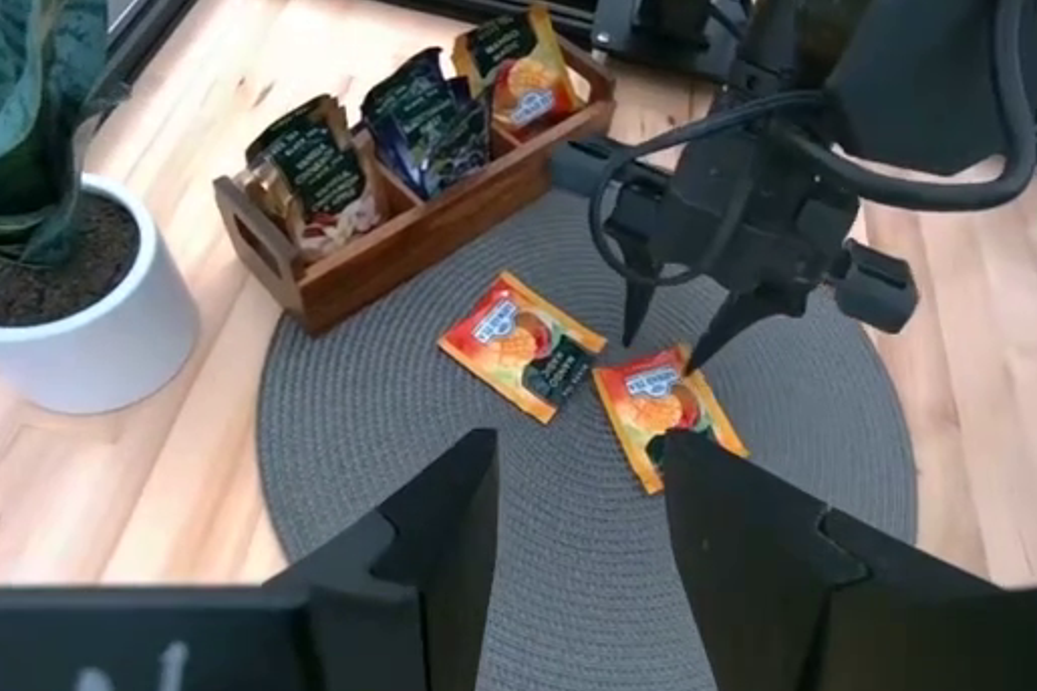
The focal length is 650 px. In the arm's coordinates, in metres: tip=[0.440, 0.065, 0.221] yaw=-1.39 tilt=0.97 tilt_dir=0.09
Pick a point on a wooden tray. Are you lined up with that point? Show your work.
Wooden tray: at (325, 291)
Going straight down, the gripper lands at: (483, 673)
Offset right in the image ≈ -0.092 m
Offset up in the image ≈ 0.169 m
Image right, in the arm's axes = (cos(yaw), sin(yaw)) = (cos(-1.39), sin(-1.39)) = (0.180, -0.984)
Image up, in the arm's axes = (-sin(yaw), cos(yaw)) = (0.984, 0.180)
Move = offset right * image right + offset up * image up = -0.092 * (0.180, -0.984) + 0.169 * (0.984, 0.180) = (0.150, 0.121) m
Goal = tip + move = (0.440, 0.065) + (0.150, 0.121) = (0.590, 0.186) m
Distance to move = sqrt(0.150^2 + 0.121^2) = 0.193 m
Lined up (within 0.02 m)? 0.193 >= 0.02, so no
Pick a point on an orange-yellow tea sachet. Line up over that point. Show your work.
Orange-yellow tea sachet: at (661, 401)
Going straight down, the gripper lands at: (483, 673)
Offset right in the image ≈ 0.093 m
Offset up in the image ≈ 0.138 m
Image right, in the arm's axes = (cos(yaw), sin(yaw)) = (cos(-1.39), sin(-1.39)) = (0.180, -0.984)
Image up, in the arm's axes = (-sin(yaw), cos(yaw)) = (0.984, 0.180)
Move = offset right * image right + offset up * image up = 0.093 * (0.180, -0.984) + 0.138 * (0.984, 0.180) = (0.153, -0.067) m
Goal = tip + move = (0.440, 0.065) + (0.153, -0.067) = (0.593, -0.002) m
Distance to move = sqrt(0.153^2 + (-0.067)^2) = 0.167 m
Lined up already (within 0.02 m)? 0.167 >= 0.02, so no
